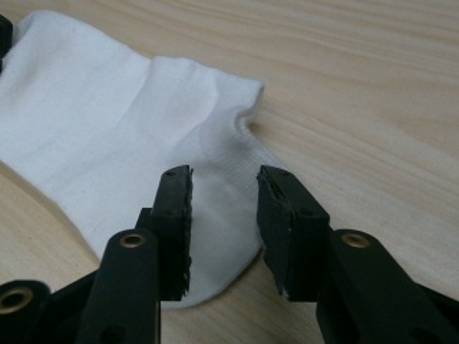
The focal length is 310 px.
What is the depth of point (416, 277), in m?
0.10
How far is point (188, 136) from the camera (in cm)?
11.1
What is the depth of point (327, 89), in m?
0.14
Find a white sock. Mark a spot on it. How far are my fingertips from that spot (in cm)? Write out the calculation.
Where the fingertips would meet: pixel (222, 189), depth ≈ 11.2 cm
White sock: pixel (95, 116), depth ≈ 13.8 cm
Ahead = object depth - fingertip depth = 13.8 - 11.2 = 2.6 cm
Right of the fingertips ≈ -5.4 cm
Down from the fingertips ≈ -3.1 cm
Straight-line distance = √(ahead² + right² + down²) = √(2.6² + (-5.4)² + (-3.1)²) = 6.7 cm
